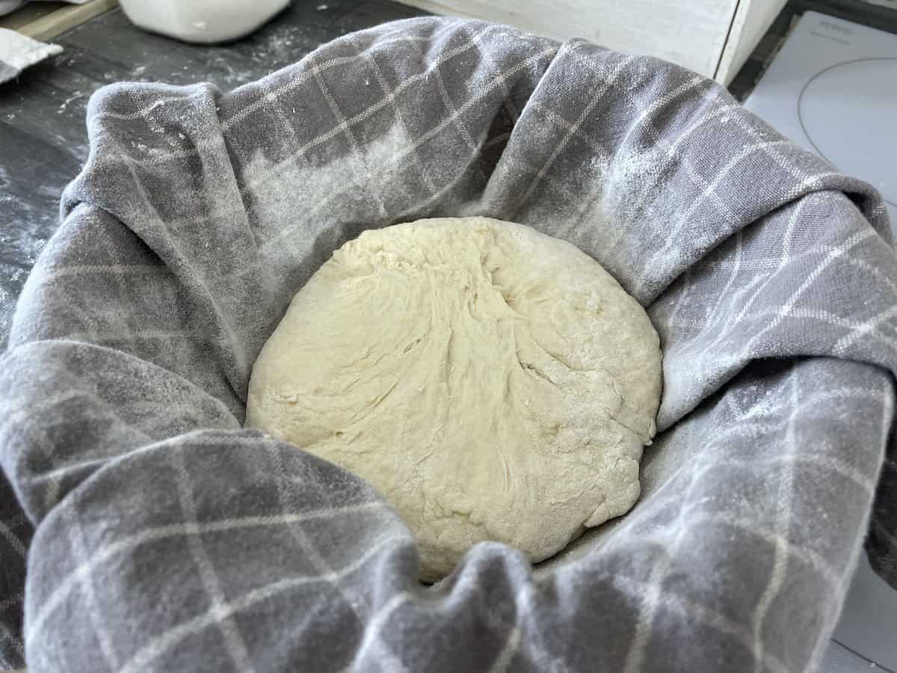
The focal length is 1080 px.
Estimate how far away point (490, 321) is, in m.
0.474
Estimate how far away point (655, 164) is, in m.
0.479
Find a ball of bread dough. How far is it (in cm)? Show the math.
Location: (469, 382)
Edge pixels: (279, 328), (652, 432)
Size in pixels = sqrt((652 - 279)**2 + (432 - 328)**2) = 387 px
True size ~ 16.5 cm
Depth = focal length * true size / size in pixels = 1080 * 16.5 / 387 = 46.0 cm
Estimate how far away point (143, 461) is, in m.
0.344
